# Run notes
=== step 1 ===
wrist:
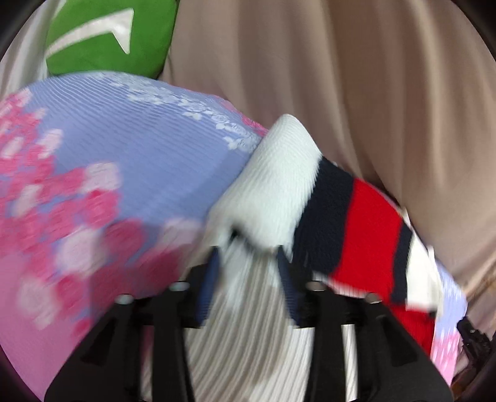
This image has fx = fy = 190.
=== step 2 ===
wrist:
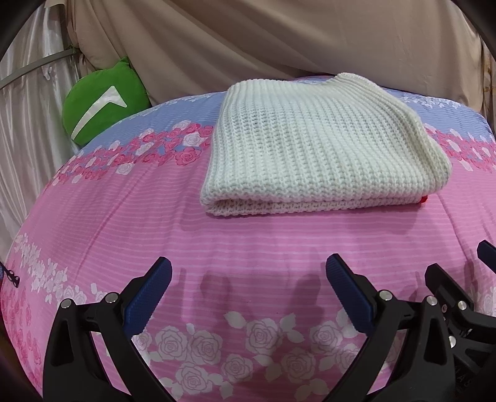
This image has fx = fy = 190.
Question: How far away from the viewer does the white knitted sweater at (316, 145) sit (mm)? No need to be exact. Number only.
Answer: 143

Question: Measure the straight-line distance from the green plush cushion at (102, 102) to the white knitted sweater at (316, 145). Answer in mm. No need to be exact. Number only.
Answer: 728

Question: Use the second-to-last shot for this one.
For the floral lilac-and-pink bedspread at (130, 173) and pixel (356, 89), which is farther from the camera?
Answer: pixel (356, 89)

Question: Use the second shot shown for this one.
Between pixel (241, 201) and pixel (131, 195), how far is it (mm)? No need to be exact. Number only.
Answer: 155

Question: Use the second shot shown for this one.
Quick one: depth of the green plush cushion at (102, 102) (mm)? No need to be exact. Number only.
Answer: 467

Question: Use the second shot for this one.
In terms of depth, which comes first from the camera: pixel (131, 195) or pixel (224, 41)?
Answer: pixel (131, 195)

